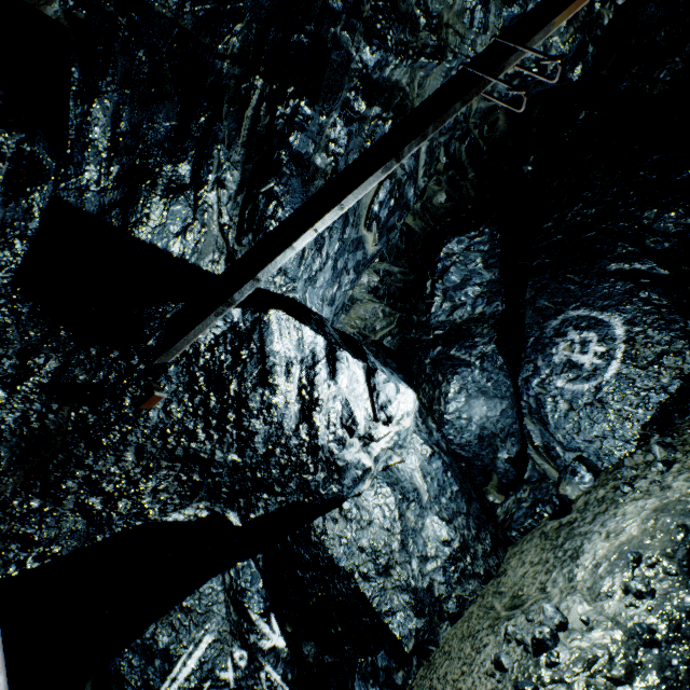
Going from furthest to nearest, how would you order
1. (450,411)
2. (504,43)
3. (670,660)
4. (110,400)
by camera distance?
1. (450,411)
2. (670,660)
3. (504,43)
4. (110,400)

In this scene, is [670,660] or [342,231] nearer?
[670,660]

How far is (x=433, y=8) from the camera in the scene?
3.97 meters

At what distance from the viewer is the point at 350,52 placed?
3.71 metres

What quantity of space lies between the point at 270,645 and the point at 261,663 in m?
0.23

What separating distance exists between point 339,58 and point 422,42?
1297 mm

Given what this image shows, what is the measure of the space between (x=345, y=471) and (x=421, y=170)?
5.24 meters

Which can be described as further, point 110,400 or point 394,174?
point 394,174

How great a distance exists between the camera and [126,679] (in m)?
4.25

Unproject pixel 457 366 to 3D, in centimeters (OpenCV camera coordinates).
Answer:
(272, 51, 834)

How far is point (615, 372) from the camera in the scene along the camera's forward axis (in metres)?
6.93

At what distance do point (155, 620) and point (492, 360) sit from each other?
25.8ft

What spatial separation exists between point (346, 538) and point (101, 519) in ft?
15.9

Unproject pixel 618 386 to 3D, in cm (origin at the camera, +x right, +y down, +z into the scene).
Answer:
(542, 82, 684)

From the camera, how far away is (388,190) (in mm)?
5598

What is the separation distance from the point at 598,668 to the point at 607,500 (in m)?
3.04

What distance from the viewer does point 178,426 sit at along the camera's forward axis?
8.14 feet

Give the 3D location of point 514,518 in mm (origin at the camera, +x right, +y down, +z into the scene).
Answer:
(3674, 3744, 7465)

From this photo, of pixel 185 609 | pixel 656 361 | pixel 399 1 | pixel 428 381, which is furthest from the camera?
pixel 428 381

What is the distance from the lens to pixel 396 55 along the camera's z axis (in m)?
4.04

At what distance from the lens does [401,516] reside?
263 inches

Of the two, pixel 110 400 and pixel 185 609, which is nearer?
pixel 110 400

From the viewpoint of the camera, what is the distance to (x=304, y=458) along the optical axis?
368cm
